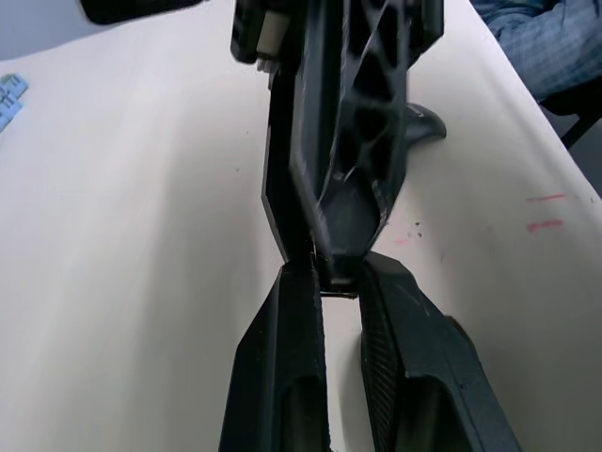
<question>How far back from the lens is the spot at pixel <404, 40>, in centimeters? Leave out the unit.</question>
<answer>8.2</answer>
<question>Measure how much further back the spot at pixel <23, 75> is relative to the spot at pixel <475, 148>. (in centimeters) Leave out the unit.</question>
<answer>33.6</answer>
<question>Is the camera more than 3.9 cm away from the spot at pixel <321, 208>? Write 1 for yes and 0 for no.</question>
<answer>1</answer>
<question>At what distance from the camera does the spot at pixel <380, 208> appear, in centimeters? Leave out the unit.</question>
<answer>8.3</answer>
